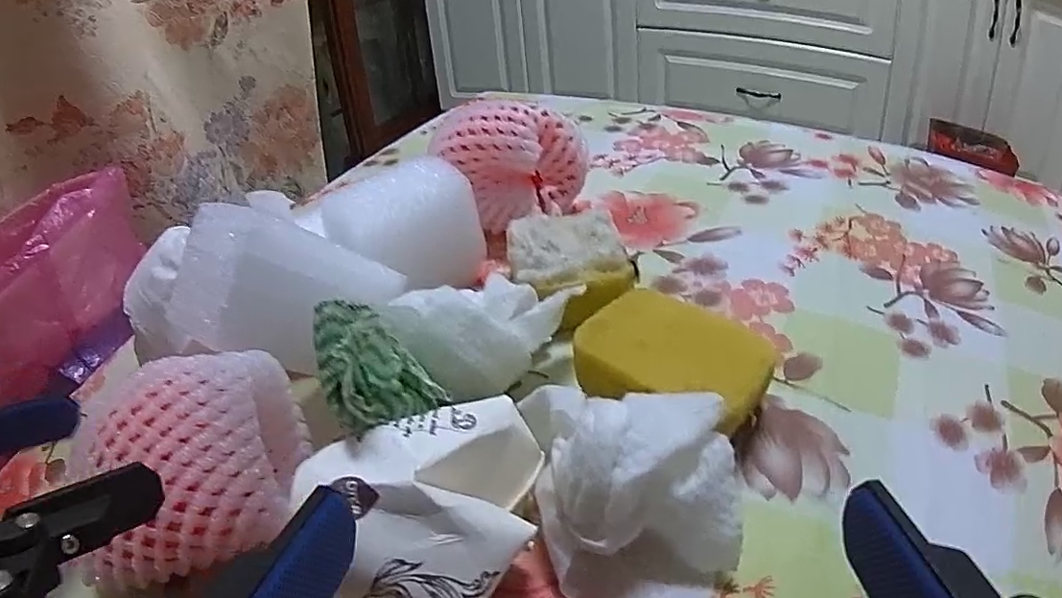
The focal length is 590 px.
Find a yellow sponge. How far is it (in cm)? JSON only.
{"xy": [648, 341], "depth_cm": 21.2}
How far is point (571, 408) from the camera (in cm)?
18.3
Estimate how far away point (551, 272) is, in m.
0.256
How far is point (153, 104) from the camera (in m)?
0.425
